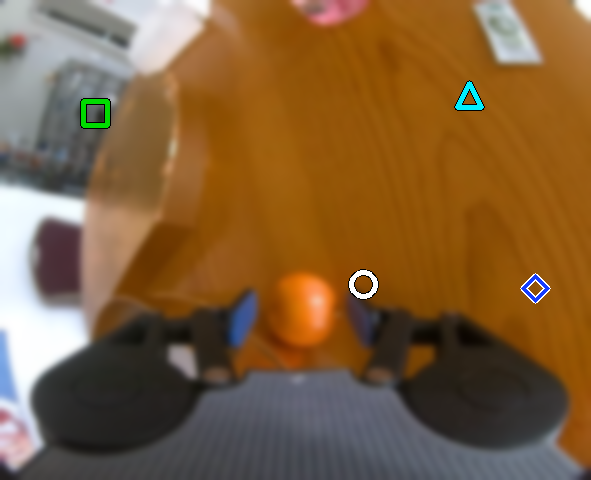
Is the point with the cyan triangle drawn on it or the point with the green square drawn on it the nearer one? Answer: the point with the cyan triangle drawn on it
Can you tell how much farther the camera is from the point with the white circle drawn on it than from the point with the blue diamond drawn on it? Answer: 0.05 m
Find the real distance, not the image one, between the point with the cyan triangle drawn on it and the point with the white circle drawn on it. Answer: 0.13 m
